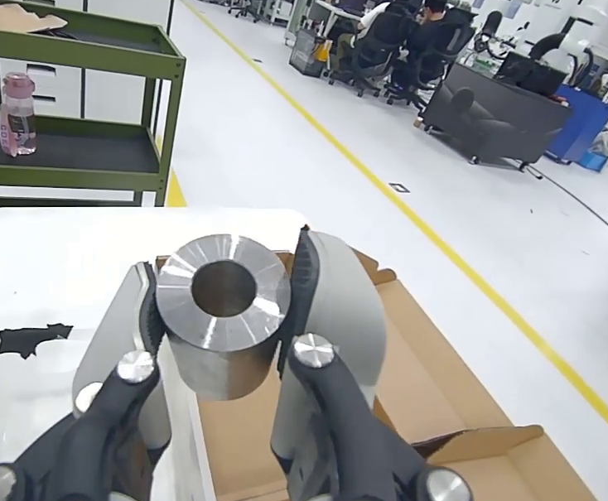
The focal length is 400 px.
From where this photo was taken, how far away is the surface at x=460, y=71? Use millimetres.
3708 millimetres

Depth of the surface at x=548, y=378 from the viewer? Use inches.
66.2 inches

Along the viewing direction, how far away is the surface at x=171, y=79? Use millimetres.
921 millimetres

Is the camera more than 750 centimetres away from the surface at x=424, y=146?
No

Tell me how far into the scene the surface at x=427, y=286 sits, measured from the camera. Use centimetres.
190.6 centimetres

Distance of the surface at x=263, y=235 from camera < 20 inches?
No

